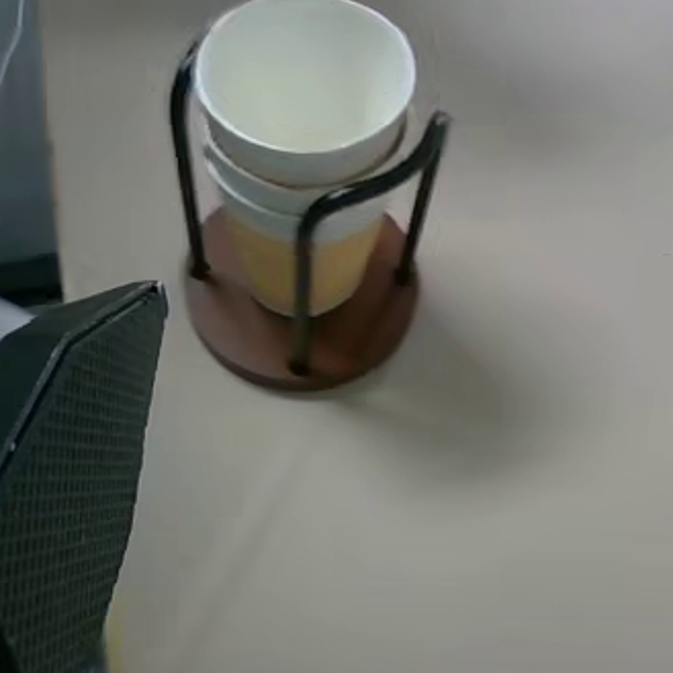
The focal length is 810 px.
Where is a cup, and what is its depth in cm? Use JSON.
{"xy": [303, 88], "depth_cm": 26.2}
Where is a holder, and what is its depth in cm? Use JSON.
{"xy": [307, 350], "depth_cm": 32.2}
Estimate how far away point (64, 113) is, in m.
0.411
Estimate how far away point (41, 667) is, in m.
0.066
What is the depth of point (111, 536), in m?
0.083
